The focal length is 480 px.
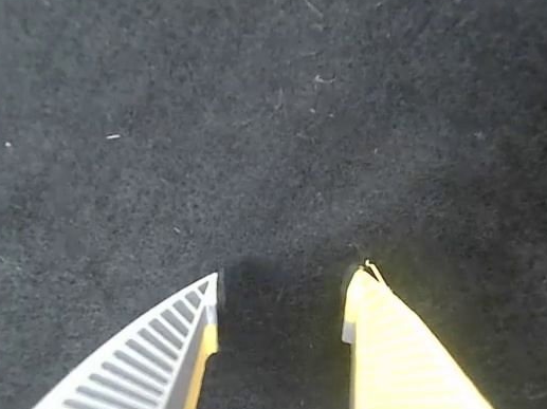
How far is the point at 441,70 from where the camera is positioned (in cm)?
12.3

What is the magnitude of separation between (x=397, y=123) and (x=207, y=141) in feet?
0.16

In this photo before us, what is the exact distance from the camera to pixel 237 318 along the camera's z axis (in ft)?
0.42

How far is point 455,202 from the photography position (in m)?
0.13

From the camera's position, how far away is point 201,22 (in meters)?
0.12

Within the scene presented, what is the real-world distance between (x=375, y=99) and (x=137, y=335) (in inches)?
3.13

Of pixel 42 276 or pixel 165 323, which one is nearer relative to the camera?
pixel 165 323

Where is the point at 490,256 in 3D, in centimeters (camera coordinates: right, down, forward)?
(5.7, 1.4, 13.1)

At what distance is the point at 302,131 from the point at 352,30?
0.089 ft

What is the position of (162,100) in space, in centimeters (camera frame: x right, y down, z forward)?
(-2.8, -2.6, 11.9)

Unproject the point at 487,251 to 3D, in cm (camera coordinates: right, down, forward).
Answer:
(5.6, 1.2, 13.0)

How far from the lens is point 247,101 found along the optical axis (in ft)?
0.40

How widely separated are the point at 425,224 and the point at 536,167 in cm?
3.1

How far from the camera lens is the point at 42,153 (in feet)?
0.39

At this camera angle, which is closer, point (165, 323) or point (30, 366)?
point (165, 323)

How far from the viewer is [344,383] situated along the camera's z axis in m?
0.13

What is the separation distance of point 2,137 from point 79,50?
29 mm

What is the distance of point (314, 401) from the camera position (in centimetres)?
13.3

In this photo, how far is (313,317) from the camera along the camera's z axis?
5.09 inches

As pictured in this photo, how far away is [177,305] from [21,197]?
51mm

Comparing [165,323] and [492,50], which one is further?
[492,50]
